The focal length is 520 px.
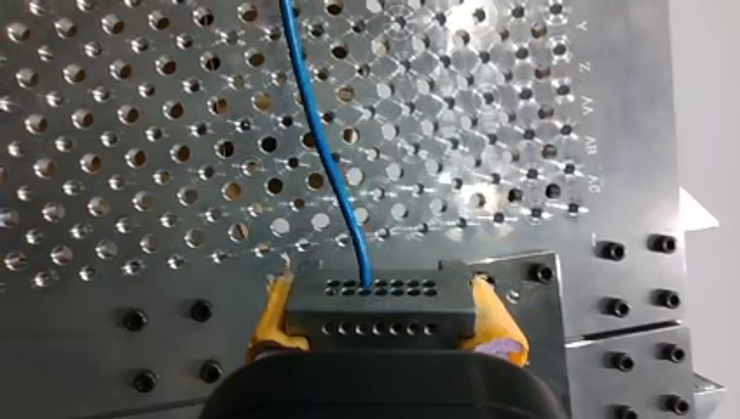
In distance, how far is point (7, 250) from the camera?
0.240 m

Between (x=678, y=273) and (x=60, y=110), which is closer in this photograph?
(x=60, y=110)

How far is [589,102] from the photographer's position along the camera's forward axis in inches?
10.63

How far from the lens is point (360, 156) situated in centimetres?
25.7

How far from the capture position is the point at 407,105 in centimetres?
25.8

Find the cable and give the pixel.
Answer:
(327, 157)

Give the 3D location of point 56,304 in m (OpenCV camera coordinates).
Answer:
(-0.146, 0.037, 0.245)

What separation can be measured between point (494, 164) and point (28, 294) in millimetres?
230

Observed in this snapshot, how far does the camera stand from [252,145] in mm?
250

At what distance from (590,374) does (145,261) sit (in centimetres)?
23.5

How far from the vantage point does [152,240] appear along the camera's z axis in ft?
0.814

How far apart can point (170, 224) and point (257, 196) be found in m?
0.043

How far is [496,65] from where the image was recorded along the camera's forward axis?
0.262 meters

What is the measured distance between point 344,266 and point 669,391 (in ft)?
0.633

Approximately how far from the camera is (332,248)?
10.20 inches

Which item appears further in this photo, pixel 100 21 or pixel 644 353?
pixel 644 353

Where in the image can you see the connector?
(381, 297)

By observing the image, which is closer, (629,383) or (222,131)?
(222,131)

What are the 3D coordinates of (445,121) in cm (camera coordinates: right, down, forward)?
(3.7, -5.1, 26.1)
